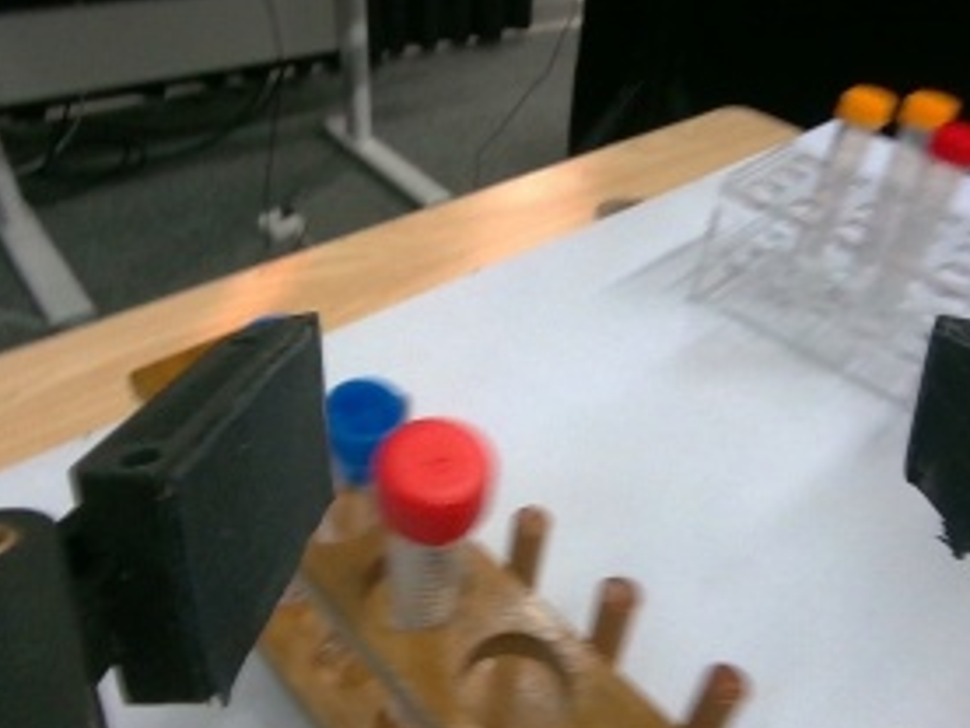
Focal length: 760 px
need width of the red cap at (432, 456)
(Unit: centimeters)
1.9 centimetres
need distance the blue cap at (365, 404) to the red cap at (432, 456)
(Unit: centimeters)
3.1 centimetres
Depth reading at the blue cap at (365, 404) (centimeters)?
15.8 centimetres
